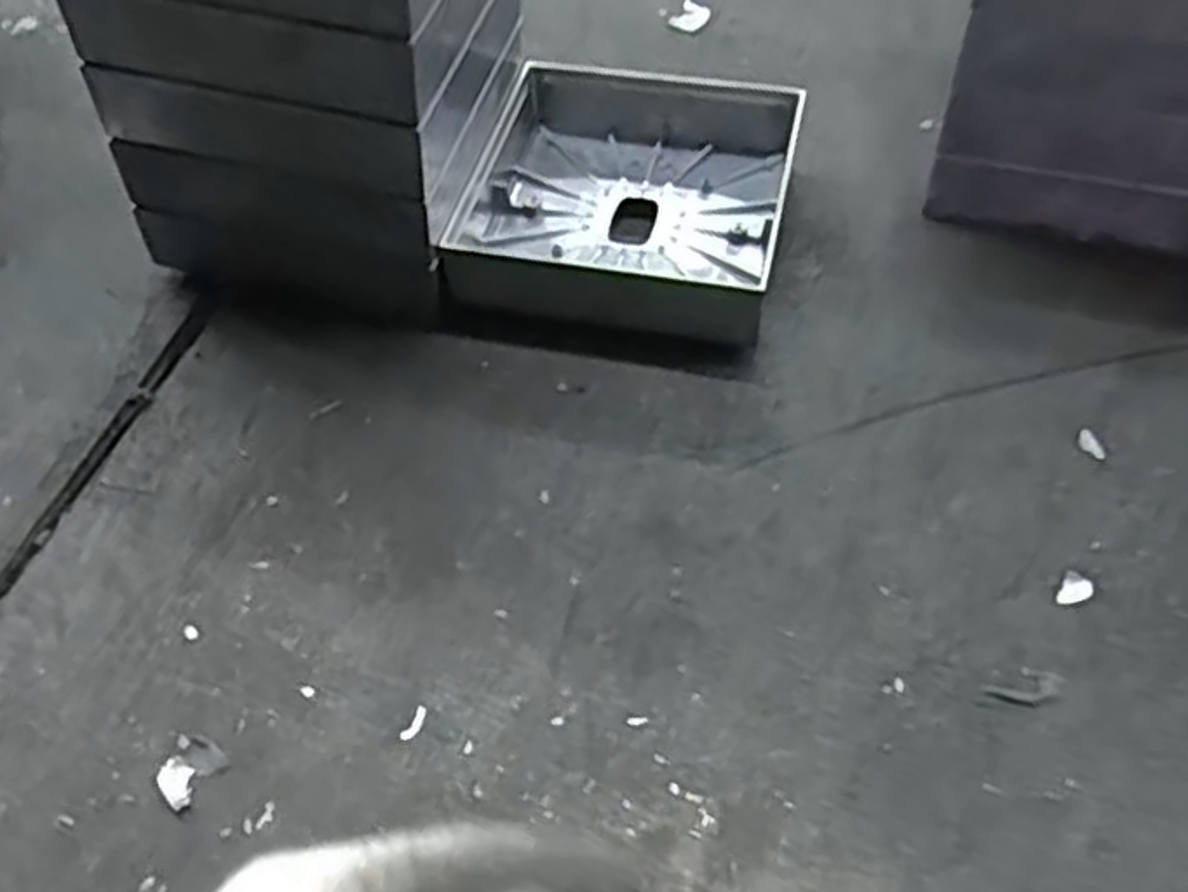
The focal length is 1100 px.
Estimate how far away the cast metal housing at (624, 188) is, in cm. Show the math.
Edges: (464, 190), (779, 240)
Actual span ≈ 14.2 cm
Apparent span = √((779 - 464)² + (240 - 190)²) = 319 px
Depth = focal length · actual span / apparent span = 1100 · 14.2 / 319 = 49.0 cm
